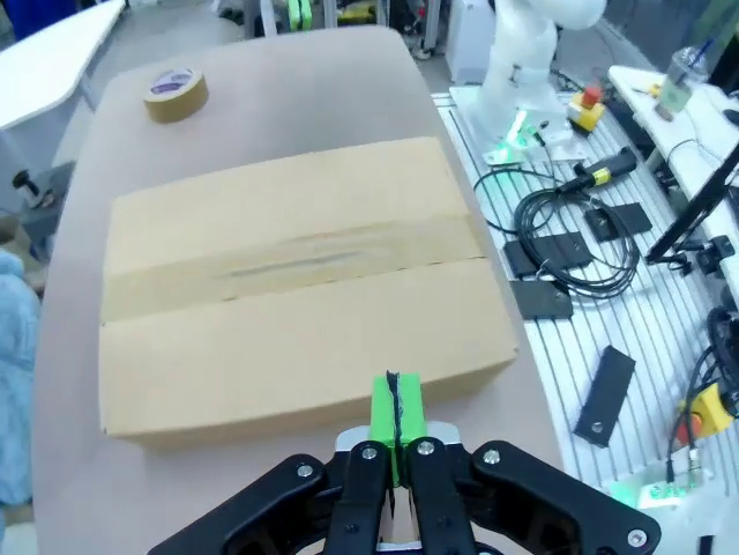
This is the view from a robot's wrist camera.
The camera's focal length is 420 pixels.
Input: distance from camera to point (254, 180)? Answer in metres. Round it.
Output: 0.40 m
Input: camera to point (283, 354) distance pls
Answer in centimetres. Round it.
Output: 32 cm
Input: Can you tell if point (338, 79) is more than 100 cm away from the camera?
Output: nope
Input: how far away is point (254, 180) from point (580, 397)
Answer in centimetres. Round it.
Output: 53 cm
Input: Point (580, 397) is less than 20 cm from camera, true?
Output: nope
